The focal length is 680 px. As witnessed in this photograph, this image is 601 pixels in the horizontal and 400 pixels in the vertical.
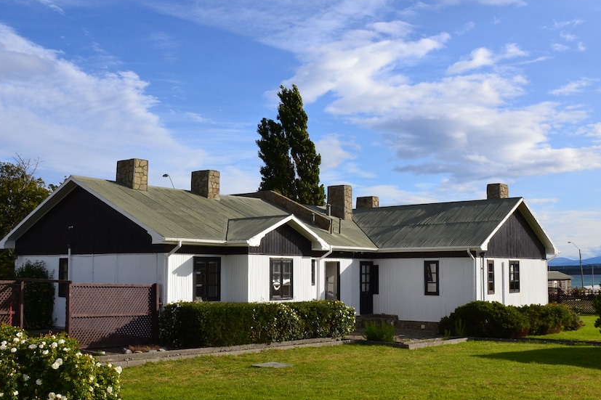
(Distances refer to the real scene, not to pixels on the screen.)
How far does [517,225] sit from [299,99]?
19.1 meters

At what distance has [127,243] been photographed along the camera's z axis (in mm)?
20872

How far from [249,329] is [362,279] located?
9.30 m

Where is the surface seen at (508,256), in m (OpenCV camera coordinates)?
(8.47, 2.31, 27.73)

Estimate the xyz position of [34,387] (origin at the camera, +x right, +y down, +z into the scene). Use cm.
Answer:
(-297, 209, 771)

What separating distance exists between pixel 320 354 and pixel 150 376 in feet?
18.2

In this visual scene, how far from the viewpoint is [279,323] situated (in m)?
20.5

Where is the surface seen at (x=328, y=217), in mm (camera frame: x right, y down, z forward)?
(1182, 728, 28466)

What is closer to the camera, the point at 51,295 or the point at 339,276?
the point at 51,295

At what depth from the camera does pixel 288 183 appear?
4240cm

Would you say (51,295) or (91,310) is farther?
(51,295)

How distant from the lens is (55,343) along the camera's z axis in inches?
317

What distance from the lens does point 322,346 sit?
20310mm

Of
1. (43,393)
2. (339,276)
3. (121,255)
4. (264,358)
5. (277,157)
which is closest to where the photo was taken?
(43,393)

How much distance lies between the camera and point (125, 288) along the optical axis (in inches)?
741

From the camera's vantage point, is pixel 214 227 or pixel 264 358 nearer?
pixel 264 358

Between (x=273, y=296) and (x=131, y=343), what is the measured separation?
200 inches

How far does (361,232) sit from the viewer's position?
99.2ft

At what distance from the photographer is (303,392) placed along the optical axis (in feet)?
39.2

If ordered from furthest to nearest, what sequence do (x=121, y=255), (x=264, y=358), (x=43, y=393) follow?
(x=121, y=255) > (x=264, y=358) > (x=43, y=393)

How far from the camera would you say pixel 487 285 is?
26.2 metres

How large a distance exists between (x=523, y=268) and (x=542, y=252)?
8.39 feet

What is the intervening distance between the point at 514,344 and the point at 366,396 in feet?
37.3
